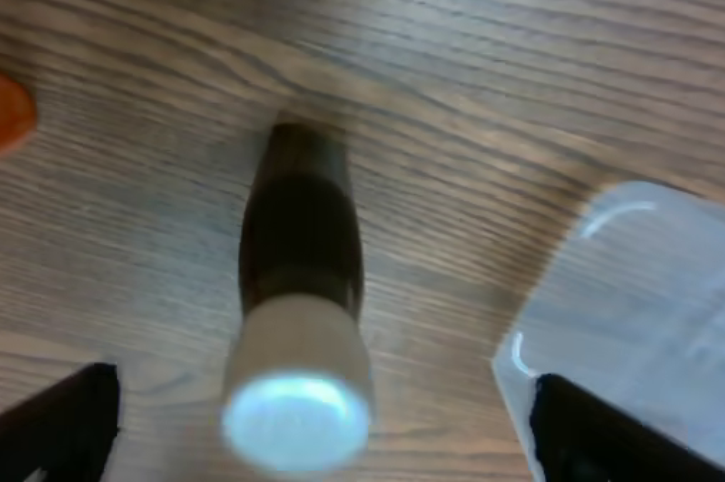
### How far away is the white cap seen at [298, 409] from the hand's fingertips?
approx. 0.6 in

